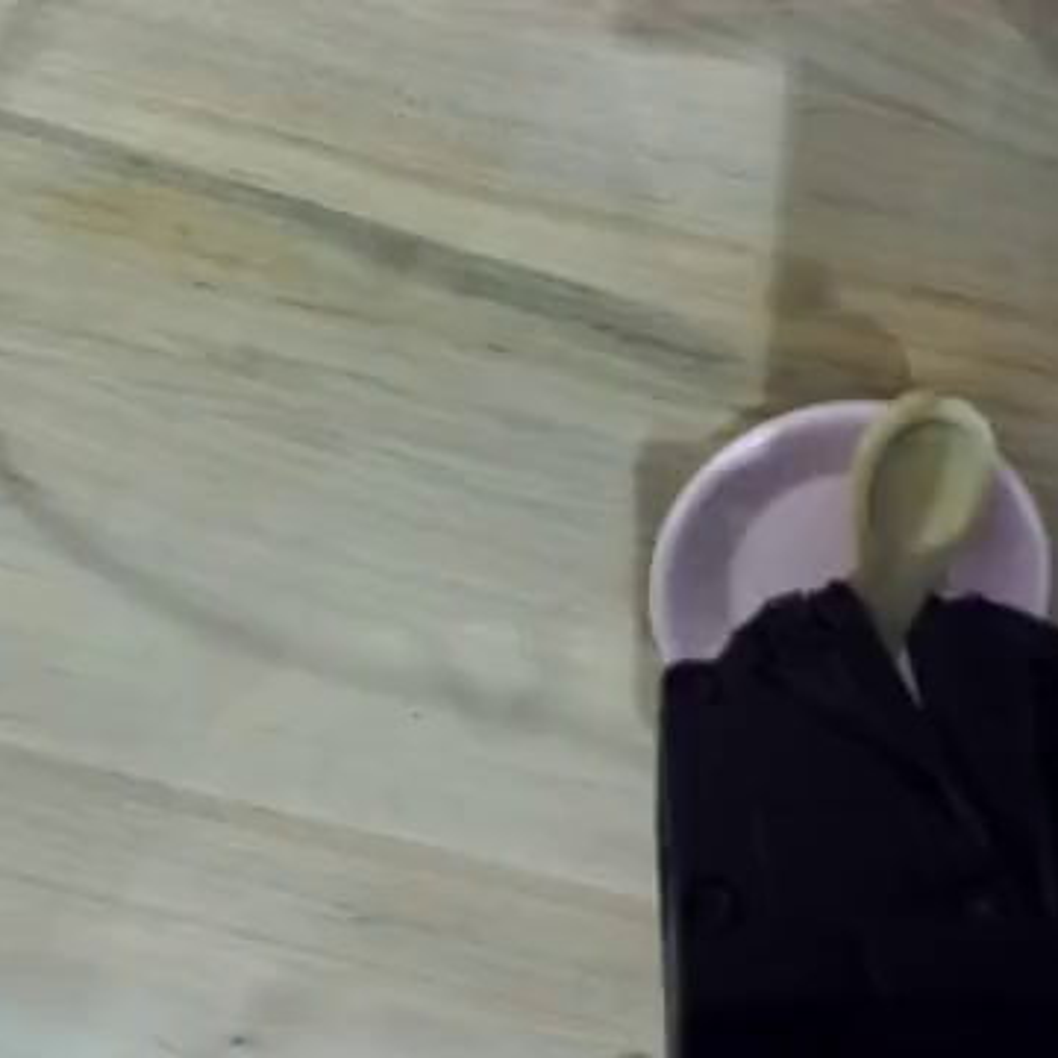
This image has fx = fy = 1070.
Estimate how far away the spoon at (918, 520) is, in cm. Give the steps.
Real size ~ 2.3 cm
Endpoints: (853, 482), (957, 542)
Size in the image = sqrt((957 - 853)**2 + (542 - 482)**2) = 120 px
Distance = focal length * real size / size in the image = 1070 * 2.3 / 120 = 20.5 cm
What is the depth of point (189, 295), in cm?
20.3
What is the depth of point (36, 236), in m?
0.199
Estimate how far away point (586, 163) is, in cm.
19.3
